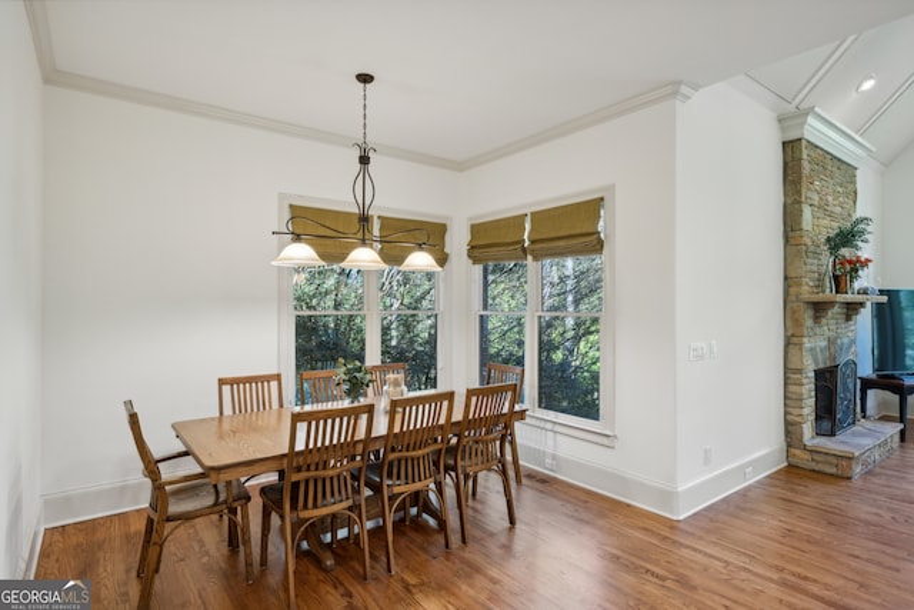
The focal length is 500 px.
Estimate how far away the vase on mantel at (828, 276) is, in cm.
469.5
